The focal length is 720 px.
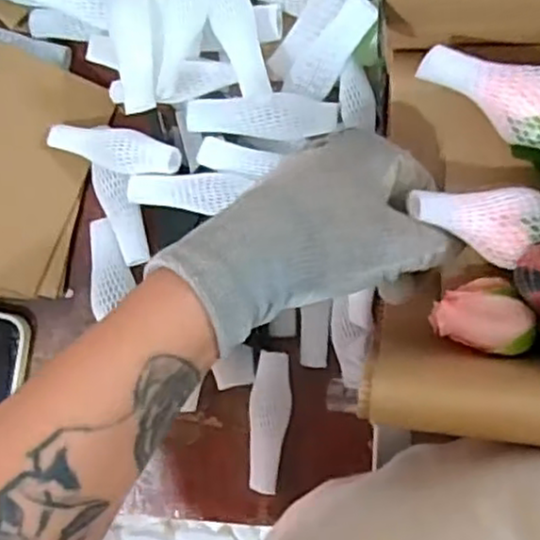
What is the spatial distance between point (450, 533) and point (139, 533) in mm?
1053

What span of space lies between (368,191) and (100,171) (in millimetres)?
206

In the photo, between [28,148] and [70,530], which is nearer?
[70,530]

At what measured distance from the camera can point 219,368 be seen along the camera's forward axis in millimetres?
441

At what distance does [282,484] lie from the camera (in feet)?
1.46

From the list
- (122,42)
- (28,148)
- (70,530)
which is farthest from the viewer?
(28,148)

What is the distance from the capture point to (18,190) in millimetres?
457

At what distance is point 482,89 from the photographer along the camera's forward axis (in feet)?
1.01

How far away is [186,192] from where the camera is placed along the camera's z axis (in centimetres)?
42.2

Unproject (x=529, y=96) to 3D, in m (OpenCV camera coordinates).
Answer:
(0.110, -0.074, 0.301)

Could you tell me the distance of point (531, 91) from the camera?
11.85 inches

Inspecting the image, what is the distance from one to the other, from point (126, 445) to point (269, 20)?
26.7cm

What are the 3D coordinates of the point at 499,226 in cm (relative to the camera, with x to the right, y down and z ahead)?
(9.8, -1.9, 30.5)

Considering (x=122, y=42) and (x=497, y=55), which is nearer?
(x=497, y=55)

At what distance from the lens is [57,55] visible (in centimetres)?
46.1

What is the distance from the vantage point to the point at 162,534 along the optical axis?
119.8 centimetres

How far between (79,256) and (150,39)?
0.478 feet

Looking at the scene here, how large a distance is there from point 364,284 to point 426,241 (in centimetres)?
3.7

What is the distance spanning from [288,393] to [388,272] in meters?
0.17

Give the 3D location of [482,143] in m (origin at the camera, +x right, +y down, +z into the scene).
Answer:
(0.101, -0.060, 0.338)

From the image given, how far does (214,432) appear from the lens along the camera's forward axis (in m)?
0.46

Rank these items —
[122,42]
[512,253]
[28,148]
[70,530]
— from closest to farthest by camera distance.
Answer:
[70,530] < [512,253] < [122,42] < [28,148]
